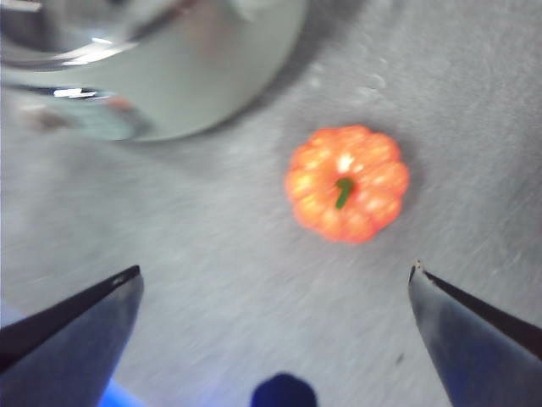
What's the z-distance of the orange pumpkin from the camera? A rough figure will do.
249 mm
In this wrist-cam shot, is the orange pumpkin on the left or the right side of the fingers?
Right
